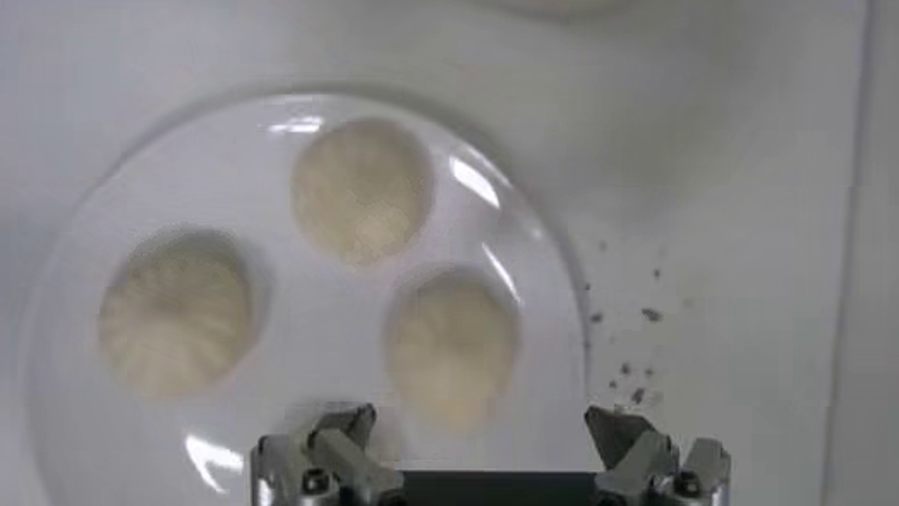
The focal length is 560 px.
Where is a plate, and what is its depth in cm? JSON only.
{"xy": [138, 457], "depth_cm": 31.6}
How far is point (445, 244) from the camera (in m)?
0.355
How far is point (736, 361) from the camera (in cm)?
38.9
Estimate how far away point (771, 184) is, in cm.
40.4
